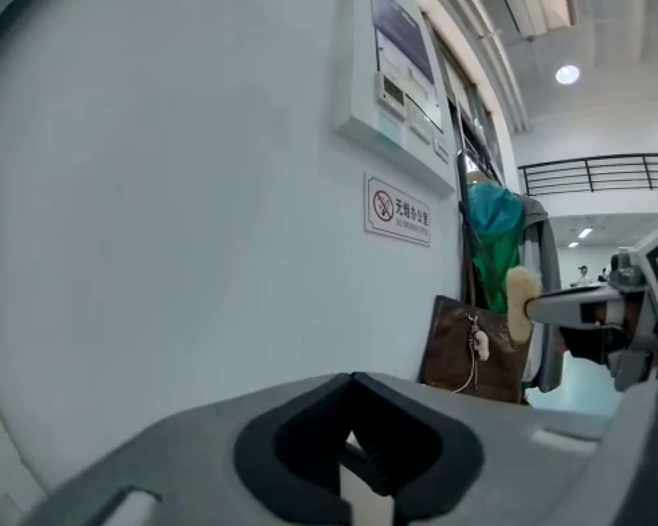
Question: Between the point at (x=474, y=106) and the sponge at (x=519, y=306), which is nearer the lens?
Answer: sponge at (x=519, y=306)

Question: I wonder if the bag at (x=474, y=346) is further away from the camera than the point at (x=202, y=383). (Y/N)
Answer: Y.

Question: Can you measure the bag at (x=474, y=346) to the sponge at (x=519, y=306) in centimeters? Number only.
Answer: 31.5

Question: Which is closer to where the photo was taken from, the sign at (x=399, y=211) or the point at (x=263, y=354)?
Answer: point at (x=263, y=354)

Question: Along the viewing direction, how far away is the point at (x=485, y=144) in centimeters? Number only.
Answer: 187.2

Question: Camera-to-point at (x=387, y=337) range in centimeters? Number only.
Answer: 38.7

